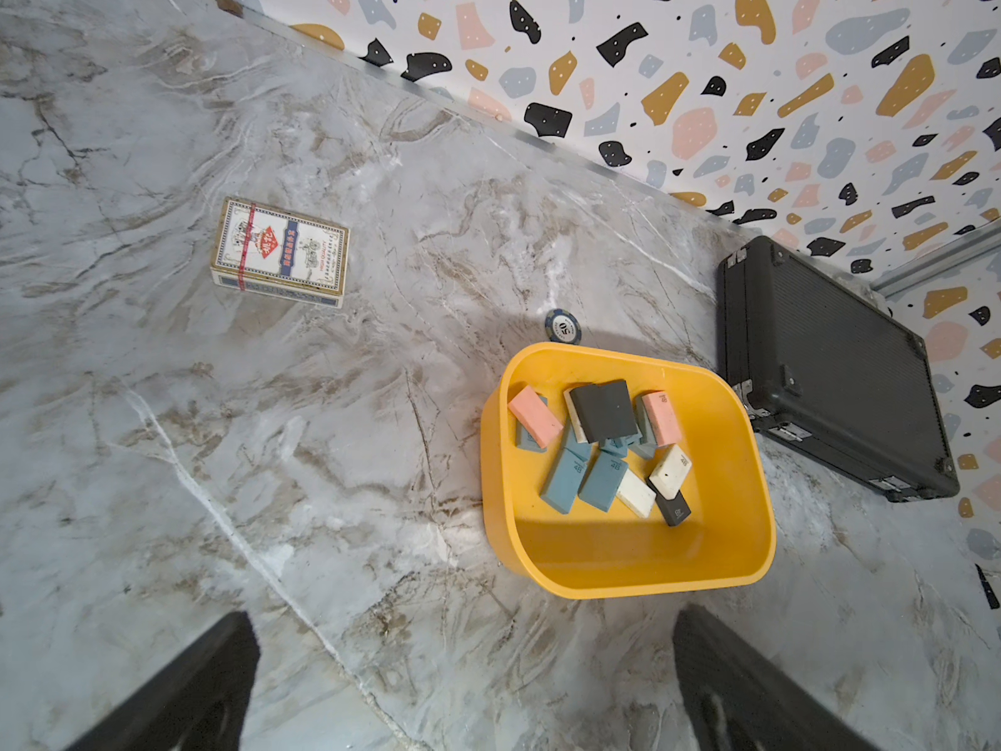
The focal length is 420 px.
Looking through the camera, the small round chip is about 40.6 cm away.
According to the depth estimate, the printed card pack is 30.6 cm from the camera.
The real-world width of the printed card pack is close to 6.2 cm.
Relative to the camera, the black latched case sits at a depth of 44.6 cm.
